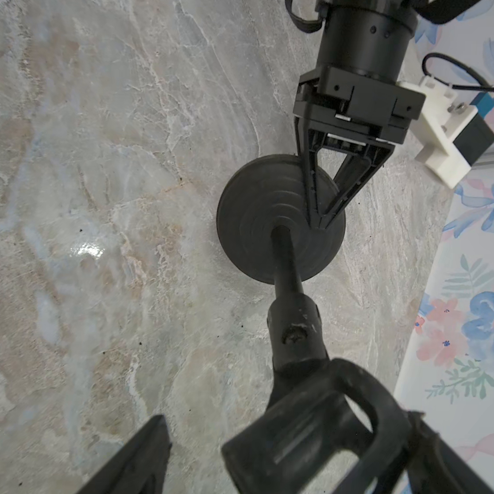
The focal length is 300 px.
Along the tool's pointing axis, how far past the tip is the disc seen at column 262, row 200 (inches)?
6.6
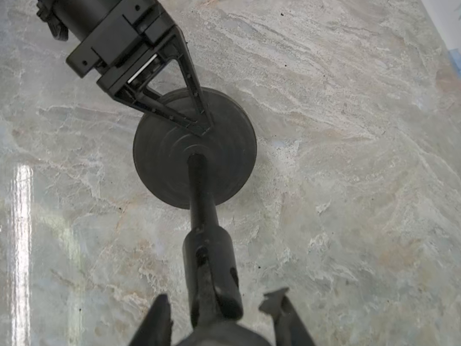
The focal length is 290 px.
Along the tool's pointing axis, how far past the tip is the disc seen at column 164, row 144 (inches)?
6.0
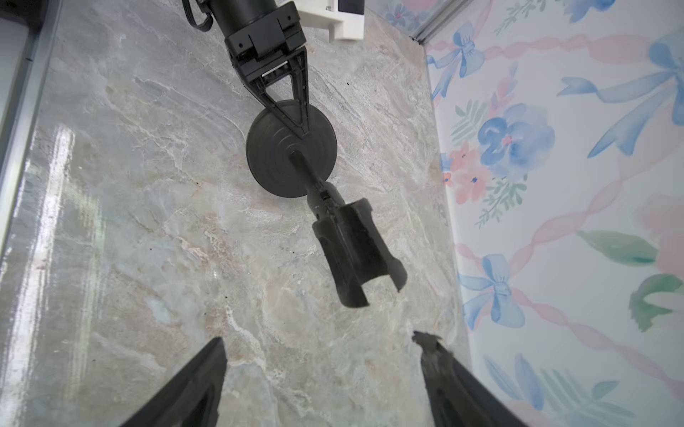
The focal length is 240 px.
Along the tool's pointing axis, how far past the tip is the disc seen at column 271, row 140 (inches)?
8.5
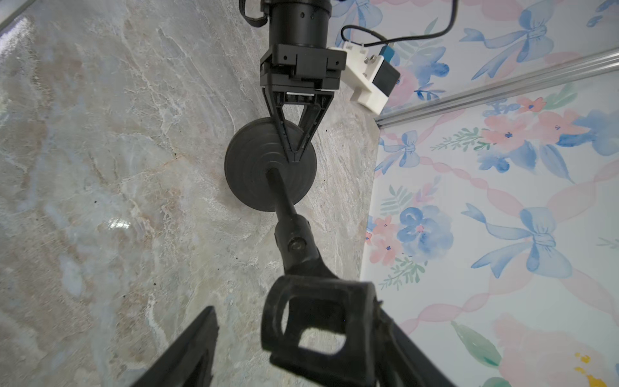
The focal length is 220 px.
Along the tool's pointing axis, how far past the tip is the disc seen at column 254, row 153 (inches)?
6.8
